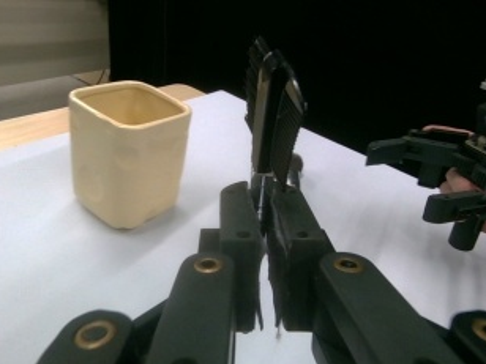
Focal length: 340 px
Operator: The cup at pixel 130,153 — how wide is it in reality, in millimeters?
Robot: about 96 mm
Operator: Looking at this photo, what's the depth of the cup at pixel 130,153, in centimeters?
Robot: about 26.0 cm
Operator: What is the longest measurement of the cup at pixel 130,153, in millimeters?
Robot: about 137 mm
